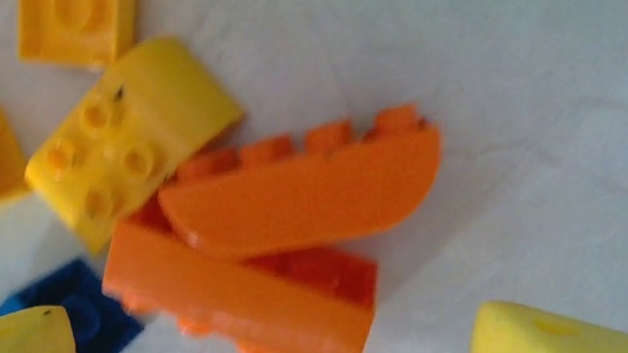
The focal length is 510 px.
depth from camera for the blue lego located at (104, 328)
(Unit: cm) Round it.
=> 15 cm
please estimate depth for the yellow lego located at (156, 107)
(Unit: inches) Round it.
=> 5 in
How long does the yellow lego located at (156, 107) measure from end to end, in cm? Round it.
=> 6 cm
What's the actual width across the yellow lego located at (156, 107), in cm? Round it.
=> 3 cm
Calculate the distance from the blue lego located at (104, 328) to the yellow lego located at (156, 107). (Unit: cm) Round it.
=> 7 cm
